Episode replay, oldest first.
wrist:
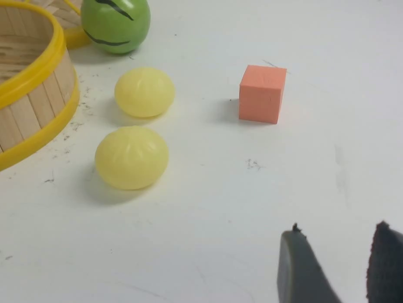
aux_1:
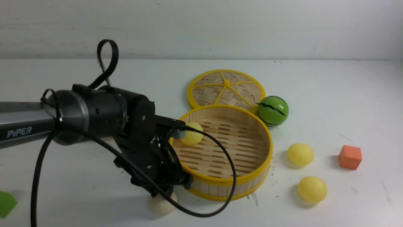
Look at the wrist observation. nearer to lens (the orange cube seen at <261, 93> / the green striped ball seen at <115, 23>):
orange cube
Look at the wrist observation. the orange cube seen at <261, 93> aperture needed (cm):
4
